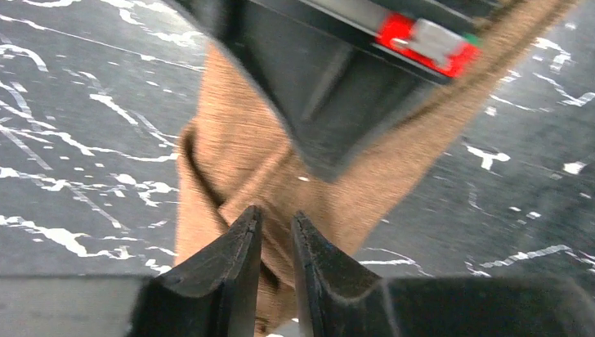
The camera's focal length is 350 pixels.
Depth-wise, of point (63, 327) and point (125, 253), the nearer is point (63, 327).
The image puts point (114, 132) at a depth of 7.3 inches.
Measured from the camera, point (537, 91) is 5.8 inches away.
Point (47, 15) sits 6.8 inches from the camera.
